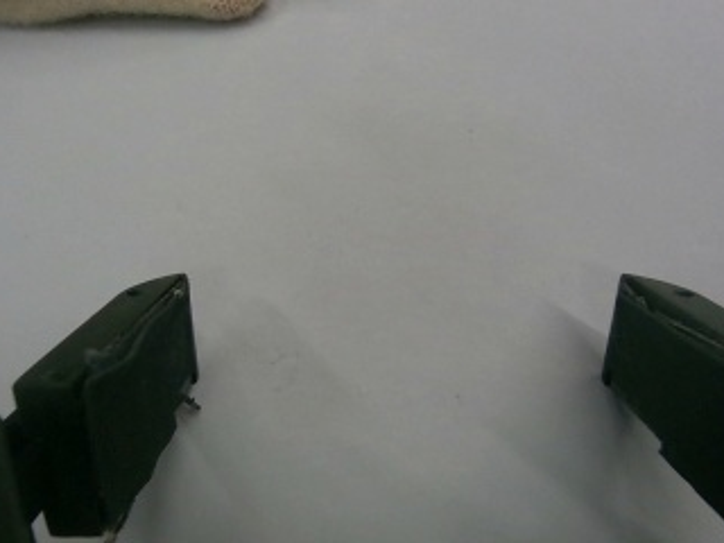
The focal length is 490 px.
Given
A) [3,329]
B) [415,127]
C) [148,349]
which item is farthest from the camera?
[415,127]

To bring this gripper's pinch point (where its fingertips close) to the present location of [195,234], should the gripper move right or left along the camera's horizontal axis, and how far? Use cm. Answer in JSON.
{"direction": "left", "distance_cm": 4.8}

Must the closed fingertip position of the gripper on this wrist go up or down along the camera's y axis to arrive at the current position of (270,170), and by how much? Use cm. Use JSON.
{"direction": "up", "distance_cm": 3.2}

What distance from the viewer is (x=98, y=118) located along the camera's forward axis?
0.444 feet

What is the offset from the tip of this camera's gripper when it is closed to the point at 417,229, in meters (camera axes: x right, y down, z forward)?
(0.005, -0.016, 0.006)

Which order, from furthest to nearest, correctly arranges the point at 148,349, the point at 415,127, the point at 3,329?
the point at 415,127, the point at 3,329, the point at 148,349

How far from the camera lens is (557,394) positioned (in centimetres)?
10.0

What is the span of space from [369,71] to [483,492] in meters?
0.11

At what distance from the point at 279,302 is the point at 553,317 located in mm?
60

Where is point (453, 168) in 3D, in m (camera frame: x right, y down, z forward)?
(0.024, -0.027, 0.127)

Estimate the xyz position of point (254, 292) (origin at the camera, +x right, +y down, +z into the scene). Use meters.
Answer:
(-0.024, 0.005, 0.111)

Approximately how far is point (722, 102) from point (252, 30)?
139 millimetres

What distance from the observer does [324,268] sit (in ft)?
0.37

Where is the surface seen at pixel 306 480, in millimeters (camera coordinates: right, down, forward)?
(-10, 40, 93)

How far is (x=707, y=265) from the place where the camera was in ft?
0.37

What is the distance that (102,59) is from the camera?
5.76 inches

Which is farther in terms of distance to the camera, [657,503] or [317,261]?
[317,261]

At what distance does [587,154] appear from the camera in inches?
5.06

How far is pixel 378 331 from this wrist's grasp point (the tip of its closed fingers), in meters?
0.01

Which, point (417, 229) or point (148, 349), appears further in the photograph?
point (417, 229)

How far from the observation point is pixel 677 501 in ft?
0.28

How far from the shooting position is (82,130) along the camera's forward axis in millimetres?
133

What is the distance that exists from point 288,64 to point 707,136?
11.8 centimetres

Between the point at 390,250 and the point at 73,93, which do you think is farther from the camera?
the point at 73,93

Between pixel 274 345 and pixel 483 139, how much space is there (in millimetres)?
77

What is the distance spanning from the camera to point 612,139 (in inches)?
5.16
